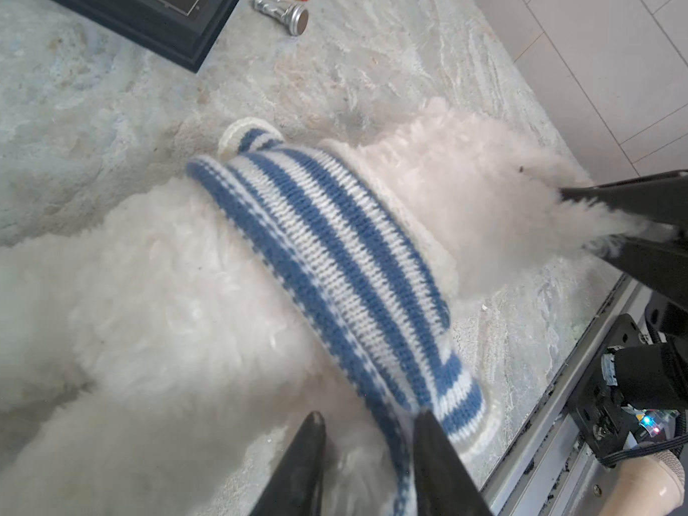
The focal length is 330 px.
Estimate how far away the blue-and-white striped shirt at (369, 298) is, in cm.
10.8
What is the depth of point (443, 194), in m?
0.136
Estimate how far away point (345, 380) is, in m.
0.105
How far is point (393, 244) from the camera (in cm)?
11.4
